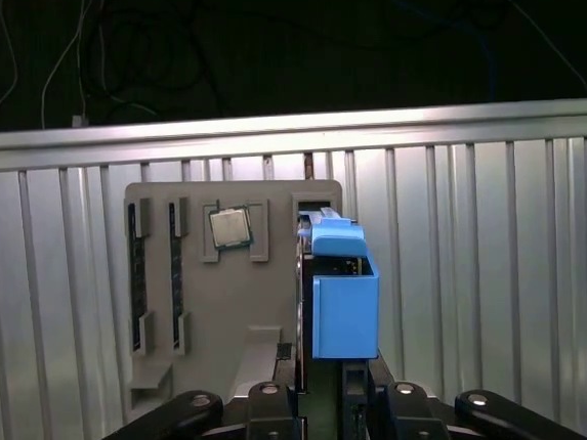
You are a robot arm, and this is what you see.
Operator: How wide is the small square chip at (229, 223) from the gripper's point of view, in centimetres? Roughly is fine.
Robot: About 3 centimetres across.
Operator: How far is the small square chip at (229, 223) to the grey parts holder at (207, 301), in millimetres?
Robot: Approximately 82 millimetres.
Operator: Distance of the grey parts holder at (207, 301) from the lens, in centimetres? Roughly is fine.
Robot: Roughly 39 centimetres from the viewpoint.
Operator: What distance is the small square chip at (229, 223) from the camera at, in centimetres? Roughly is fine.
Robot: Estimated at 38 centimetres.
